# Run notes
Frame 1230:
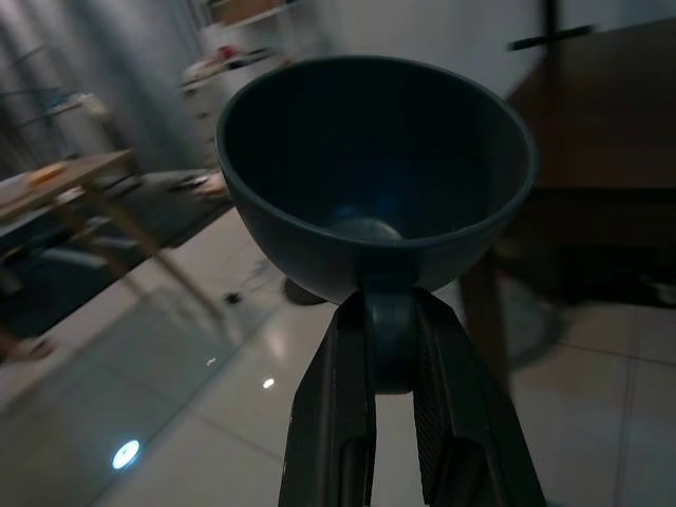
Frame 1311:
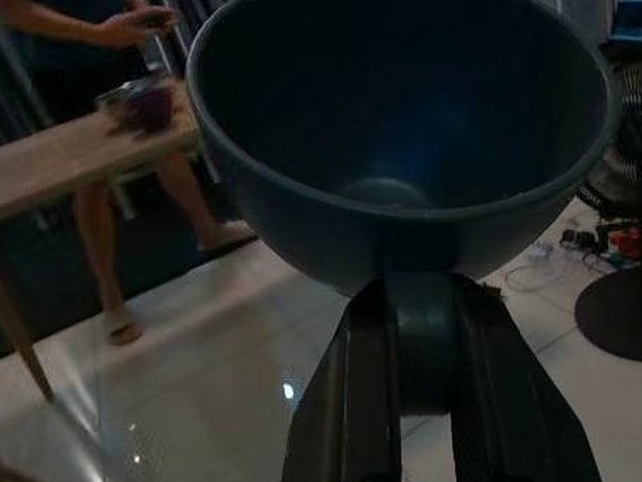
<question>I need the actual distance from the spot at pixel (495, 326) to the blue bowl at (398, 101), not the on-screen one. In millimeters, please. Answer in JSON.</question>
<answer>{"result_mm": 94}</answer>
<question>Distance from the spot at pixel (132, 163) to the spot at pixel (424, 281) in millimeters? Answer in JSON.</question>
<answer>{"result_mm": 958}</answer>
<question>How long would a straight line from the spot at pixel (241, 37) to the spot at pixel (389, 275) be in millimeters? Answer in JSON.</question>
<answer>{"result_mm": 66}</answer>
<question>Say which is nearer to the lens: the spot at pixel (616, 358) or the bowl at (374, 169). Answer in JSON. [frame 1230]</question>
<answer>{"result": "bowl at (374, 169)"}</answer>
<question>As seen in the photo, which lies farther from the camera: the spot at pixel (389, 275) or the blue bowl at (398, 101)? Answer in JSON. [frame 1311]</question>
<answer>{"result": "blue bowl at (398, 101)"}</answer>
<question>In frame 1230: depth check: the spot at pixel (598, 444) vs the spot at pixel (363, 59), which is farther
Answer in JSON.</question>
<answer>{"result": "spot at pixel (598, 444)"}</answer>
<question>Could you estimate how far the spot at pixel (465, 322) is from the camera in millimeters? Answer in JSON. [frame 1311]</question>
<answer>{"result_mm": 86}</answer>
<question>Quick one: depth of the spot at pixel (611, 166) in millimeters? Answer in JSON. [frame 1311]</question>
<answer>{"result_mm": 1074}</answer>
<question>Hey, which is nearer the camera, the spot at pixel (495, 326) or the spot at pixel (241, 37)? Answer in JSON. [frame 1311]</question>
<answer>{"result": "spot at pixel (495, 326)"}</answer>
